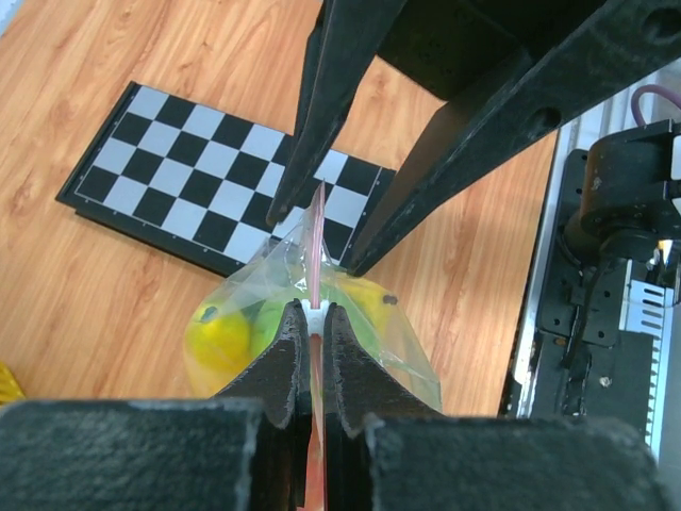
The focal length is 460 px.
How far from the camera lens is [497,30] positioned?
13.9 centimetres

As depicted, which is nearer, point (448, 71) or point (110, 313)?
point (448, 71)

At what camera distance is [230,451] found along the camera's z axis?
0.032 m

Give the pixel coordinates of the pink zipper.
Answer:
(318, 229)

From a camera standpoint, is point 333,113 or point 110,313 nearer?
point 333,113

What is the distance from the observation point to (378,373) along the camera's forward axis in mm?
91

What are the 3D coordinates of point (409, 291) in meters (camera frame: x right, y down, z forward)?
(0.067, 0.036, 0.458)

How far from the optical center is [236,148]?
1.553 feet

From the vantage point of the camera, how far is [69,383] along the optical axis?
17.31 inches

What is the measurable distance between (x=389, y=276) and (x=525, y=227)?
148 millimetres

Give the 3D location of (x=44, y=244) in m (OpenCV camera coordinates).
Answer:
(-0.326, -0.012, 0.489)

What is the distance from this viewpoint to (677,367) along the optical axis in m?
0.425

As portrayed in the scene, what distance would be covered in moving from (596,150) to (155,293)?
16.69 inches

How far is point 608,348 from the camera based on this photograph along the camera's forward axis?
1.401ft

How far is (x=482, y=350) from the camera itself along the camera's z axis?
0.437 meters

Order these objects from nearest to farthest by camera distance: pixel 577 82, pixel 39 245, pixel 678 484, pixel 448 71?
pixel 577 82 → pixel 448 71 → pixel 678 484 → pixel 39 245

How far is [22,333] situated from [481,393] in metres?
0.461

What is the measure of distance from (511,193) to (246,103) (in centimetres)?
31.4
